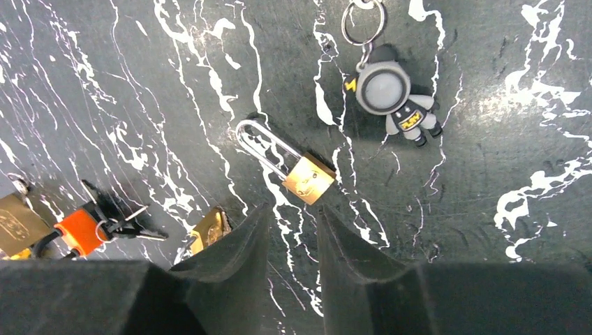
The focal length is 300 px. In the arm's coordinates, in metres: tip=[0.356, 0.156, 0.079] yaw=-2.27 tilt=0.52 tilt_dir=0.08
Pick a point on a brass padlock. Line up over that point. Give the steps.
Brass padlock: pixel (308, 179)
Spot straight below the gripper: (317, 156)
Error right in the picture ≈ -0.003 m
Error up in the picture ≈ -0.015 m
Picture right, in the arm's axes = (cos(yaw), sin(yaw)) = (cos(-2.27), sin(-2.27)) = (-0.644, -0.765)
Picture up, in the arm's axes = (-sin(yaw), cos(yaw)) = (0.765, -0.644)
Move = error right × picture right + error up × picture up = -0.003 × (-0.644, -0.765) + (-0.015) × (0.765, -0.644) = (-0.010, 0.012) m
Target = tip + move = (0.356, 0.156) + (-0.010, 0.012) = (0.346, 0.168) m
Distance to move = √((-0.010)² + 0.012²) = 0.016 m
Already lined up (within 0.02 m)? 0.016 < 0.02, so yes
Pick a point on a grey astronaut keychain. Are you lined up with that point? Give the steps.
Grey astronaut keychain: pixel (394, 94)
Spot straight below the gripper: (317, 156)
Error right in the picture ≈ 0.042 m
Error up in the picture ≈ 0.047 m
Picture right, in the arm's axes = (cos(yaw), sin(yaw)) = (cos(-2.27), sin(-2.27)) = (-0.644, -0.765)
Picture up, in the arm's axes = (-sin(yaw), cos(yaw)) = (0.765, -0.644)
Move = error right × picture right + error up × picture up = 0.042 × (-0.644, -0.765) + 0.047 × (0.765, -0.644) = (0.009, -0.062) m
Target = tip + move = (0.356, 0.156) + (0.009, -0.062) = (0.365, 0.094) m
Distance to move = √(0.009² + (-0.062)²) = 0.063 m
Lined up (within 0.02 m)? 0.063 ≥ 0.02, so no
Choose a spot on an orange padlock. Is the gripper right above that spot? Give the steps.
Orange padlock: pixel (84, 228)
Spot straight below the gripper: (317, 156)
Error right in the picture ≈ -0.234 m
Error up in the picture ≈ -0.112 m
Picture right, in the arm's axes = (cos(yaw), sin(yaw)) = (cos(-2.27), sin(-2.27)) = (-0.644, -0.765)
Picture up, in the arm's axes = (-sin(yaw), cos(yaw)) = (0.765, -0.644)
Move = error right × picture right + error up × picture up = -0.234 × (-0.644, -0.765) + (-0.112) × (0.765, -0.644) = (0.065, 0.251) m
Target = tip + move = (0.356, 0.156) + (0.065, 0.251) = (0.421, 0.407) m
Distance to move = √(0.065² + 0.251²) = 0.259 m
Lined up (within 0.02 m)? 0.259 ≥ 0.02, so no
